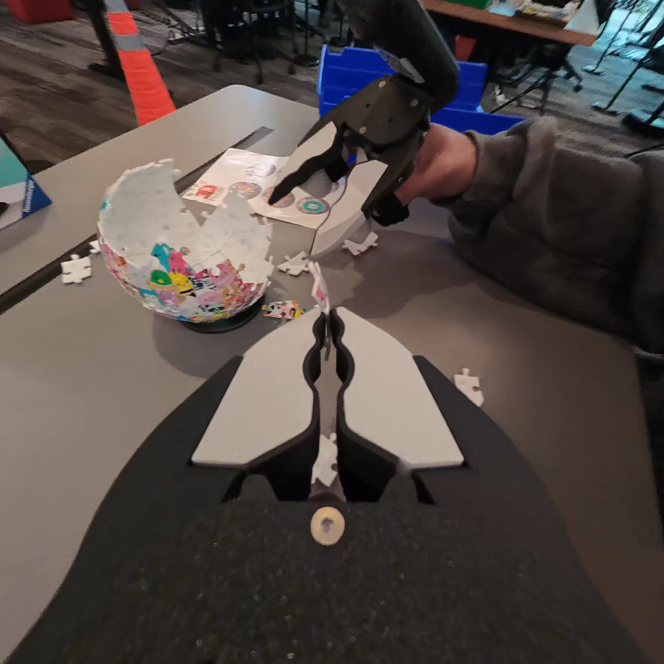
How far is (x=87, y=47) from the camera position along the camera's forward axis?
2.388 meters

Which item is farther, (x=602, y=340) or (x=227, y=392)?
(x=602, y=340)

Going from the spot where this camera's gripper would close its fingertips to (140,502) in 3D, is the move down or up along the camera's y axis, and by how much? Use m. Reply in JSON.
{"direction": "down", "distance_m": 0.044}

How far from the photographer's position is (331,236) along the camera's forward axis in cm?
23.5

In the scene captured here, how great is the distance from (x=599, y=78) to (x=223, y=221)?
4.895 meters

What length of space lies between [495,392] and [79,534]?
335mm

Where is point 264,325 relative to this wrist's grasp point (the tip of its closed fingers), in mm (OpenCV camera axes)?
(-66, 4, 136)

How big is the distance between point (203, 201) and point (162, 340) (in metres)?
0.216

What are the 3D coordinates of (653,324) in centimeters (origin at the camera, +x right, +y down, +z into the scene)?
(31.7, -0.8, 27.5)

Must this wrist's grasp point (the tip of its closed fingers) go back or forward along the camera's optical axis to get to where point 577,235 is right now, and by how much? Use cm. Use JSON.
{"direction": "forward", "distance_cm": 13.5}

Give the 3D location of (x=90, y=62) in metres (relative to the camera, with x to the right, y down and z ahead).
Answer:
(-1.925, -2.148, 2.220)

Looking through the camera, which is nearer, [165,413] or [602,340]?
[165,413]

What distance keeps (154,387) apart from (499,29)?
1773 millimetres

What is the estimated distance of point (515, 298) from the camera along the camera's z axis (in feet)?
1.071

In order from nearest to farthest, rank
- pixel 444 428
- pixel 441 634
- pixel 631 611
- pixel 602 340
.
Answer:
1. pixel 441 634
2. pixel 444 428
3. pixel 631 611
4. pixel 602 340

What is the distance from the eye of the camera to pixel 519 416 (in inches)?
9.81

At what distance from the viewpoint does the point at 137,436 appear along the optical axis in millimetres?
215

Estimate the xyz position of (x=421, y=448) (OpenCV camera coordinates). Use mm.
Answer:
(21, 28, 66)

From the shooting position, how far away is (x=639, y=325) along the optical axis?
28.5 centimetres

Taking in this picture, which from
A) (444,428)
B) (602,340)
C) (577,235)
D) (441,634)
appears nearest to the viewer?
(441,634)

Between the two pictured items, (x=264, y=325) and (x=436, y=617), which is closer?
(x=436, y=617)

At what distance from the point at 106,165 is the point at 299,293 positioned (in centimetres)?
36.0

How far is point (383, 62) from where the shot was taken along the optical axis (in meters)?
0.471

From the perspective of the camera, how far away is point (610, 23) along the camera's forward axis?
137.85 inches

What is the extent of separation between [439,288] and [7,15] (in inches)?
193.36

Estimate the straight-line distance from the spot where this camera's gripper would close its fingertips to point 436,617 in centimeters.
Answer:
11.6

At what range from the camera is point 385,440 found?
6.8 cm
